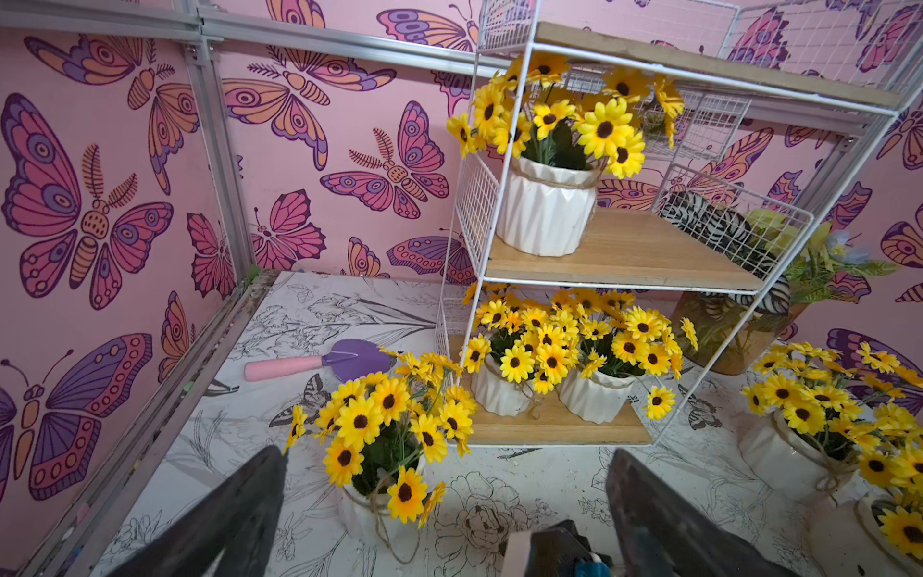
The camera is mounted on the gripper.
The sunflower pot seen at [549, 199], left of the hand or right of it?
Right.
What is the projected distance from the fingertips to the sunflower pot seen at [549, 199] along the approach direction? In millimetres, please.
231 millimetres.
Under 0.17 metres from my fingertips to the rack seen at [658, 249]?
Nope.
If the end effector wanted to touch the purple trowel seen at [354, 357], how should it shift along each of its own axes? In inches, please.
5.5 inches to the left / 8.9 inches down / 12.8 inches forward.
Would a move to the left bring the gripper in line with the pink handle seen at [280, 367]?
Yep.
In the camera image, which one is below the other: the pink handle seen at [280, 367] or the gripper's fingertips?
The gripper's fingertips.
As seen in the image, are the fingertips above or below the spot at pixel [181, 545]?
Above.
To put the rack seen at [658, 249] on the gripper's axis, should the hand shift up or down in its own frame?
Down.
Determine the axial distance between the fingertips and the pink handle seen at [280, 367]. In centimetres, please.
29.9 centimetres.
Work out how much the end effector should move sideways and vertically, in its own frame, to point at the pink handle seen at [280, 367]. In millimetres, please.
237 millimetres to the left / 223 millimetres down.
